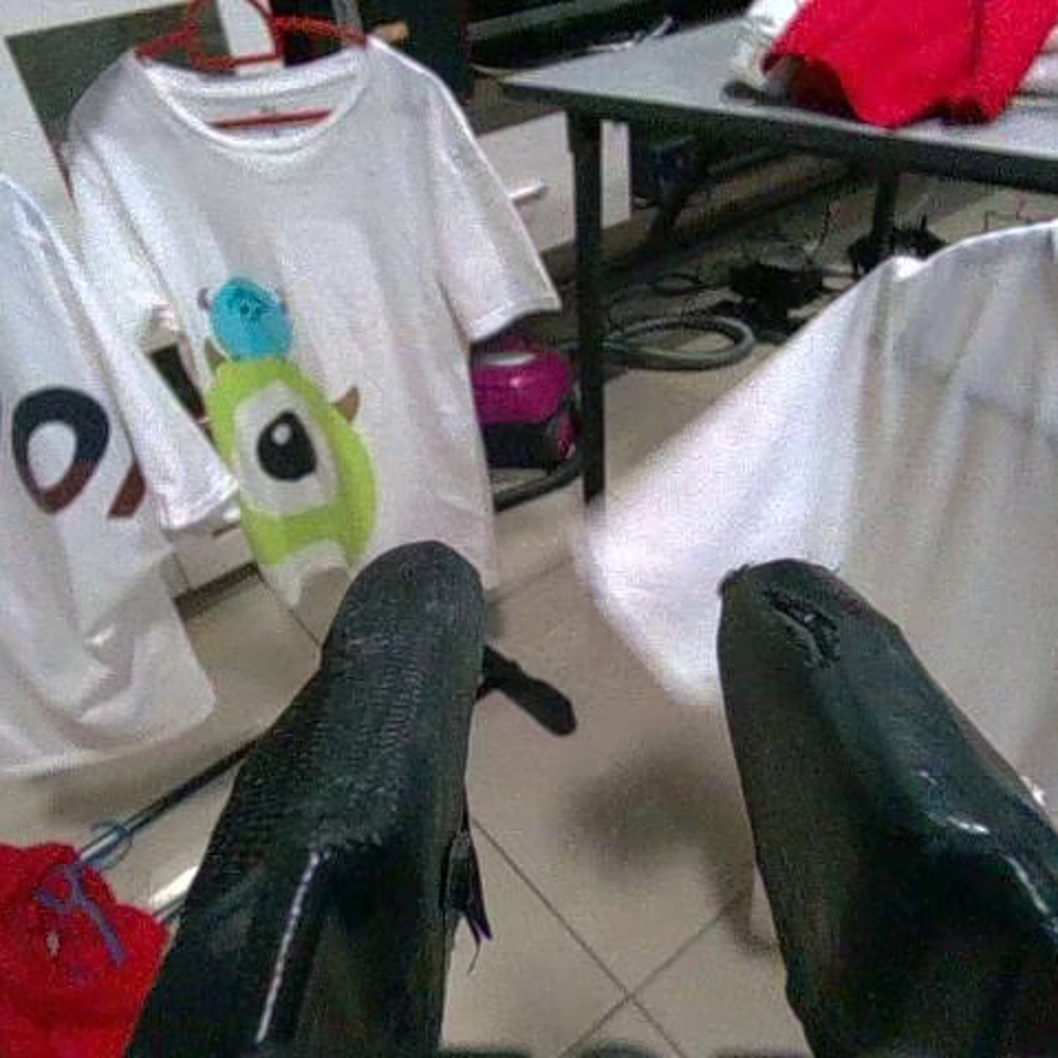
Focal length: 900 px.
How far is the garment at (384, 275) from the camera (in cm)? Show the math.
True span: about 32.8 cm
Edges: (196, 382), (509, 206)
Apparent span = sqrt((509 - 196)^2 + (382 - 206)^2) = 359 px
Distance = focal length * true span / apparent span = 900 * 32.8 / 359 = 82.2 cm
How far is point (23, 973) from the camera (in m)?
0.821
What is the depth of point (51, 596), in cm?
68.1
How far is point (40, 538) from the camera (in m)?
0.657
